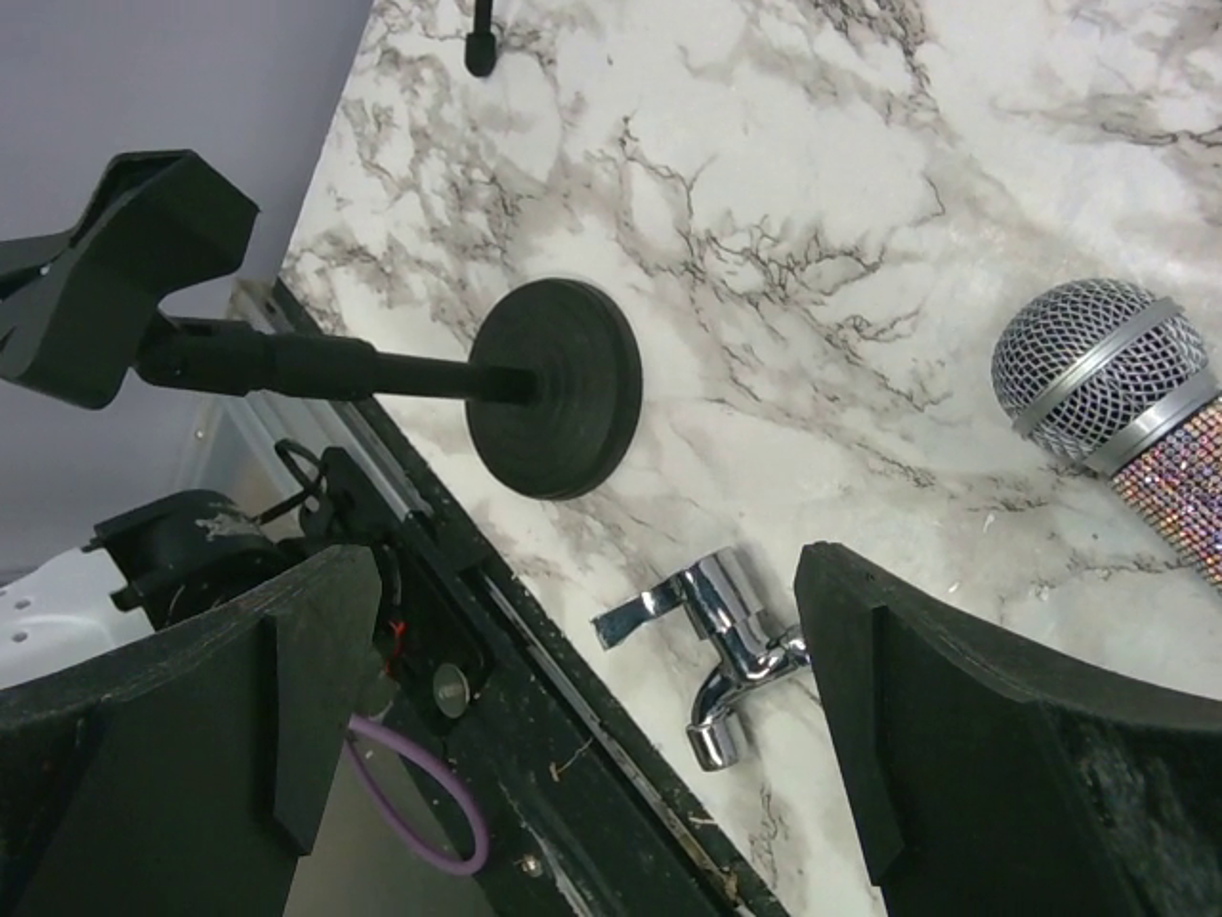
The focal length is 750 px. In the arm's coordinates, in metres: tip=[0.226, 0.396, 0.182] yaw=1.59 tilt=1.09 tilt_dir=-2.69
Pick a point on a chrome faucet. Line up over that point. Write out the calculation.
Chrome faucet: pixel (736, 652)
Going straight down, the gripper lands at: (880, 534)
Offset right in the image: about -0.050 m
Offset up in the image: about -0.045 m
Image right, in the arm's axes = (cos(yaw), sin(yaw)) = (cos(1.59), sin(1.59)) = (-0.019, 1.000)
Image up, in the arm's axes = (-sin(yaw), cos(yaw)) = (-1.000, -0.019)
Move = offset right * image right + offset up * image up = -0.050 * (-0.019, 1.000) + (-0.045) * (-1.000, -0.019) = (0.046, -0.049) m
Goal = tip + move = (0.226, 0.396) + (0.046, -0.049) = (0.272, 0.347) m
Distance to move = sqrt(0.046^2 + (-0.049)^2) = 0.067 m
Lined up already (within 0.02 m)? 0.067 >= 0.02, so no
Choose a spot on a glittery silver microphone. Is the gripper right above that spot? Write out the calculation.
Glittery silver microphone: pixel (1127, 409)
Going straight down, the gripper lands at: (880, 534)
Offset right in the image: about 0.083 m
Offset up in the image: about 0.034 m
Image right, in the arm's axes = (cos(yaw), sin(yaw)) = (cos(1.59), sin(1.59)) = (-0.019, 1.000)
Image up, in the arm's axes = (-sin(yaw), cos(yaw)) = (-1.000, -0.019)
Move = offset right * image right + offset up * image up = 0.083 * (-0.019, 1.000) + 0.034 * (-1.000, -0.019) = (-0.036, 0.082) m
Goal = tip + move = (0.226, 0.396) + (-0.036, 0.082) = (0.190, 0.478) m
Distance to move = sqrt((-0.036)^2 + 0.082^2) = 0.090 m
Lined up (within 0.02 m)? 0.090 >= 0.02, so no
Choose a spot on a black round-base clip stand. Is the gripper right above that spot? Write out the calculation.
Black round-base clip stand: pixel (556, 383)
Going straight down, the gripper lands at: (880, 534)
Offset right in the image: about -0.144 m
Offset up in the image: about 0.071 m
Image right, in the arm's axes = (cos(yaw), sin(yaw)) = (cos(1.59), sin(1.59)) = (-0.019, 1.000)
Image up, in the arm's axes = (-sin(yaw), cos(yaw)) = (-1.000, -0.019)
Move = offset right * image right + offset up * image up = -0.144 * (-0.019, 1.000) + 0.071 * (-1.000, -0.019) = (-0.068, -0.145) m
Goal = tip + move = (0.226, 0.396) + (-0.068, -0.145) = (0.158, 0.251) m
Distance to move = sqrt((-0.068)^2 + (-0.145)^2) = 0.160 m
Lined up (within 0.02 m)? 0.160 >= 0.02, so no
